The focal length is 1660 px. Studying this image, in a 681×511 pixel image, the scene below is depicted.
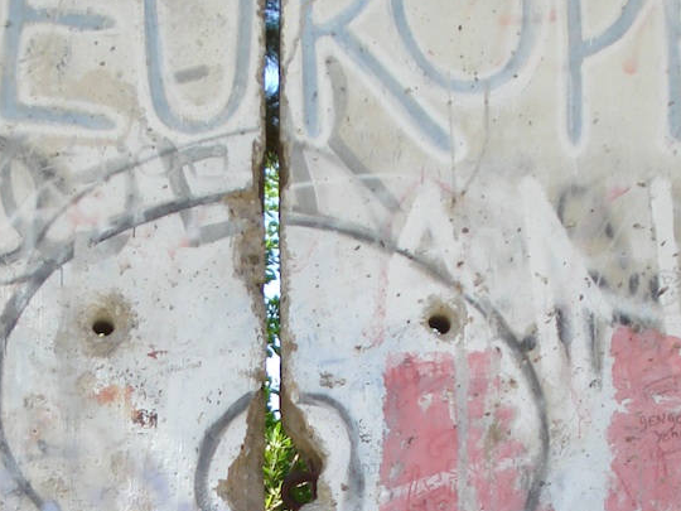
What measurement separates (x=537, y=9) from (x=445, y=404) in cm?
97

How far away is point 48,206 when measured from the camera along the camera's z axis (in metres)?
3.83

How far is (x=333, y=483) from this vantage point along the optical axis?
3.79 metres

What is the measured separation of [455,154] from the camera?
12.8 feet

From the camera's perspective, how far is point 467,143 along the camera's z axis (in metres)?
3.91

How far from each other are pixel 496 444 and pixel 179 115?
3.46 ft

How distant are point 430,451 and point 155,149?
94 cm

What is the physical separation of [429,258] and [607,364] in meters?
0.48

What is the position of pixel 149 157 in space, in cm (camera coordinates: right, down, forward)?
(-45, -23, 386)

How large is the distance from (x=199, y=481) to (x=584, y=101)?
126 cm

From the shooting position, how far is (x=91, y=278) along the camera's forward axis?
382 centimetres

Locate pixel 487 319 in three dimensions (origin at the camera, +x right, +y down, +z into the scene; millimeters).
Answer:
(338, 147, 3856)

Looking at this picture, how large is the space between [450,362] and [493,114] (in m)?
0.60

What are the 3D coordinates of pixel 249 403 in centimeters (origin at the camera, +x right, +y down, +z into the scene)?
(-21, 34, 381)

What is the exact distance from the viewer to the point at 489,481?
3812 mm

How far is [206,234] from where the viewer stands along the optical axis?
3.85 meters

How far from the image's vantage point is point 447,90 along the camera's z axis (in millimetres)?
3924

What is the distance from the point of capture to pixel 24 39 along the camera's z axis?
3.87 meters
